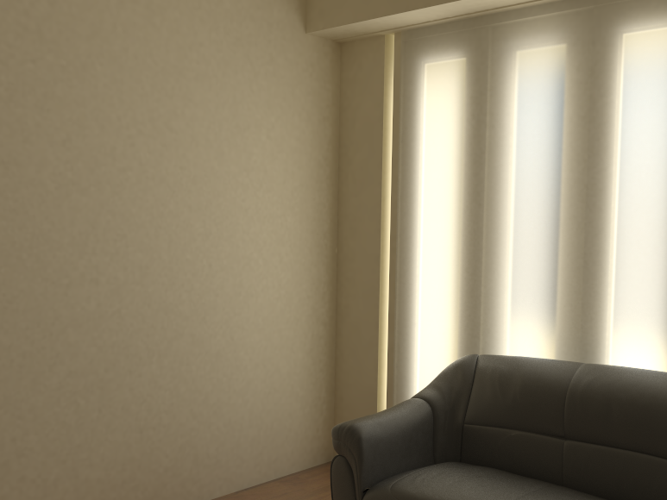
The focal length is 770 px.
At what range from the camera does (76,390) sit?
11.5 feet

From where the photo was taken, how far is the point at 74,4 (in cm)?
342

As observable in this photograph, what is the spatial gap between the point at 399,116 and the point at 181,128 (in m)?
1.26

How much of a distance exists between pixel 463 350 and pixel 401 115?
1.36m

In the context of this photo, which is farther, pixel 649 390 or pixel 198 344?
pixel 198 344

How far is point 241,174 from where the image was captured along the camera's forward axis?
4.16 metres

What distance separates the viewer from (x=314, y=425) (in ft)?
15.3

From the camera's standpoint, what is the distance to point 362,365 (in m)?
4.62

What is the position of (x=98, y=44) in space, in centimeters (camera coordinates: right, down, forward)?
(-108, -95, 351)

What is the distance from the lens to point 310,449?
4.66 m

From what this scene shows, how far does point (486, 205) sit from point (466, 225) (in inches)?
6.2

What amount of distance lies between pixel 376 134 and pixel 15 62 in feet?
6.72

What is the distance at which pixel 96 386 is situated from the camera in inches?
141

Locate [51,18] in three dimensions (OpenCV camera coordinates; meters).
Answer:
(-1.24, -1.01, 3.34)

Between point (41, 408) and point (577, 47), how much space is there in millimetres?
2968

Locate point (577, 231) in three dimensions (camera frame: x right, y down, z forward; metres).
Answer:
(1.16, -0.09, 3.65)

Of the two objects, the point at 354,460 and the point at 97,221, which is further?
the point at 97,221

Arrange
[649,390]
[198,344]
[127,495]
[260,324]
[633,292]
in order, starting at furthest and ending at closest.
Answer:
[260,324] → [198,344] → [127,495] → [633,292] → [649,390]

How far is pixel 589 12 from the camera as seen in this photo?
359 cm

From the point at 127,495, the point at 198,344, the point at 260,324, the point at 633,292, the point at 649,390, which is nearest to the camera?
the point at 649,390

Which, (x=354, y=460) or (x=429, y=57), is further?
(x=429, y=57)

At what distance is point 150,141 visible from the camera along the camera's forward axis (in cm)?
374

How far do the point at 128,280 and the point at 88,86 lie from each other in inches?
36.4
